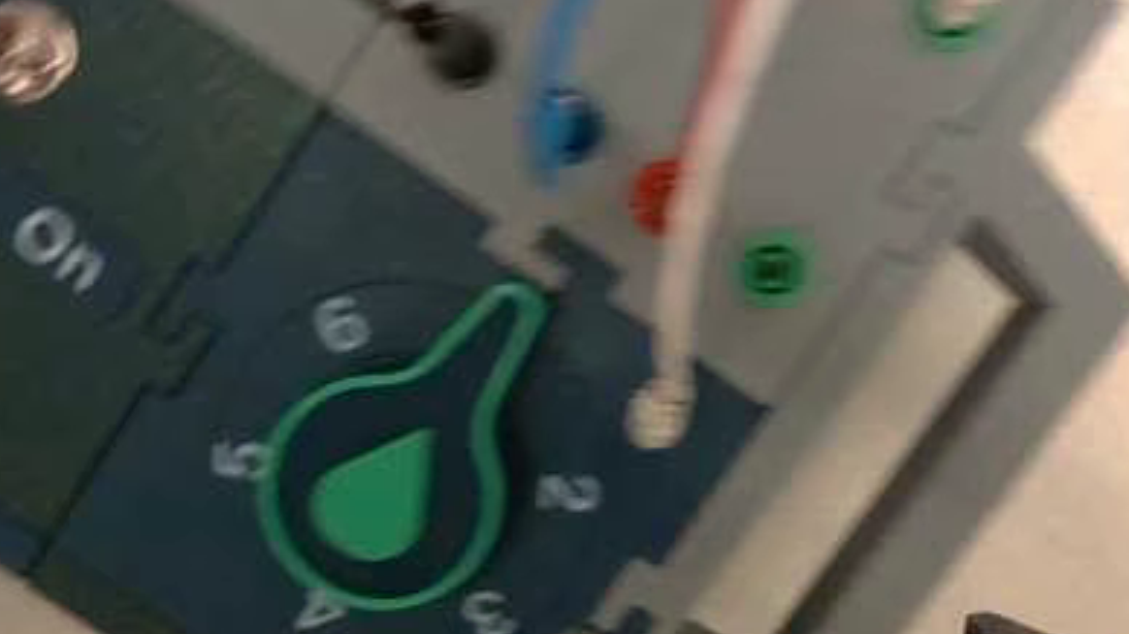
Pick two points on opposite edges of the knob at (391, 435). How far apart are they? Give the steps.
True span ≈ 3.8 cm
Edge pixels: (285, 414), (504, 459)
Apparent span = √((504 − 285)² + (459 − 414)²) = 224 px
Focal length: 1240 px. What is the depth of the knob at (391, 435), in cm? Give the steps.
Depth = focal length × true span / apparent span = 1240 × 3.8 / 224 = 21.0 cm
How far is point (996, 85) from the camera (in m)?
0.225
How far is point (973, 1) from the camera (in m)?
0.221
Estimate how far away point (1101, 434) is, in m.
0.323
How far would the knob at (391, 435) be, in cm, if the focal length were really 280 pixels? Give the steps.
Depth = focal length × true span / apparent span = 280 × 3.8 / 224 = 4.8 cm
